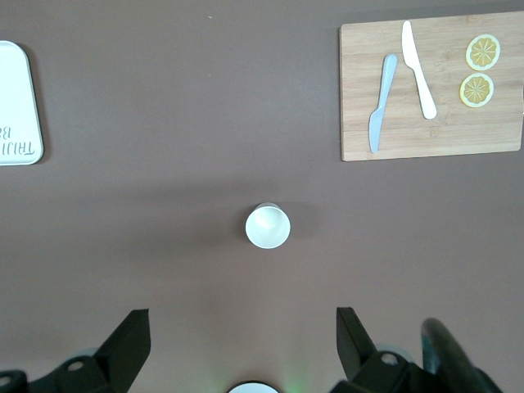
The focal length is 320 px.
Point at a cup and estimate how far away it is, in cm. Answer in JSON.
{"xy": [268, 225], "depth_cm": 58.2}
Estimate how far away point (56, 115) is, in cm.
59.3
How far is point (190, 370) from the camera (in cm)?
69.8
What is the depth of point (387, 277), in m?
0.651
